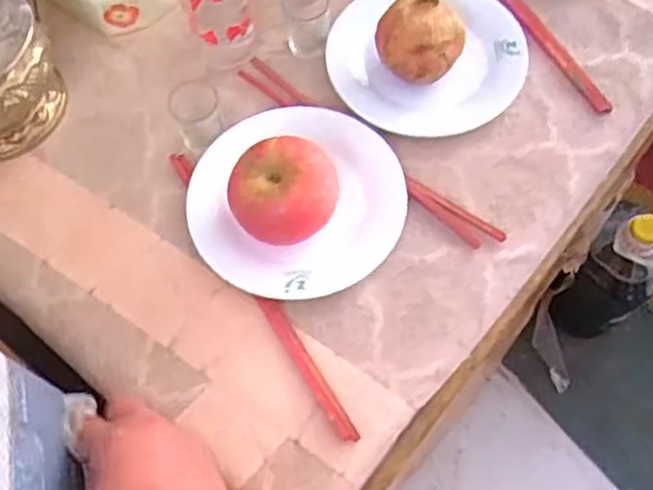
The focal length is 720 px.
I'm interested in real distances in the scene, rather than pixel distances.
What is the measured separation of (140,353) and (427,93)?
0.923ft

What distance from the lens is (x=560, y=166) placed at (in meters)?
0.52

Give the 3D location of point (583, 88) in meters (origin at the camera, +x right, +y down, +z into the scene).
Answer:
(0.194, -0.118, 0.542)

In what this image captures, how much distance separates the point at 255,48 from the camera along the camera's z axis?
577 mm

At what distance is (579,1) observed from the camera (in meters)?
0.60

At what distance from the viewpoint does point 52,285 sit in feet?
1.61

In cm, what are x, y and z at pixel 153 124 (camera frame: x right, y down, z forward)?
(-13.1, -9.1, 54.7)

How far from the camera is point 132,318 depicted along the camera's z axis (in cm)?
47.8

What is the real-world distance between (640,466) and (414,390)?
1076 mm

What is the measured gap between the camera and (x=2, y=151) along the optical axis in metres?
0.54

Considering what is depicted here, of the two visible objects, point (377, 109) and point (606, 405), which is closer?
point (377, 109)

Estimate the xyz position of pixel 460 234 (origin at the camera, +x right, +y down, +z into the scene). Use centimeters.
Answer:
(9.1, -0.7, 49.1)

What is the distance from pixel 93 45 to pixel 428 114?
0.905 feet

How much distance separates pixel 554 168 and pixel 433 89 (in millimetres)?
108

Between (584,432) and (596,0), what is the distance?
1.05 metres

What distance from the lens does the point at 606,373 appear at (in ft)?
4.50

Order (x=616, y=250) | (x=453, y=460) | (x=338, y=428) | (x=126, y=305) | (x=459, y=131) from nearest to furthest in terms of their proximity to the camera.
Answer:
1. (x=338, y=428)
2. (x=126, y=305)
3. (x=459, y=131)
4. (x=616, y=250)
5. (x=453, y=460)

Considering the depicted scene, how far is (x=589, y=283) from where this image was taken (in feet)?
3.87

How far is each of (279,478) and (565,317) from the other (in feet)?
3.04

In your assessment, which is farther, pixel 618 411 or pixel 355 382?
pixel 618 411

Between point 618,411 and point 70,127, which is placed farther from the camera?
point 618,411

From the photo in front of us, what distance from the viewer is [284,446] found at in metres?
0.44

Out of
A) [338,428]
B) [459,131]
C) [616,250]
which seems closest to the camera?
[338,428]
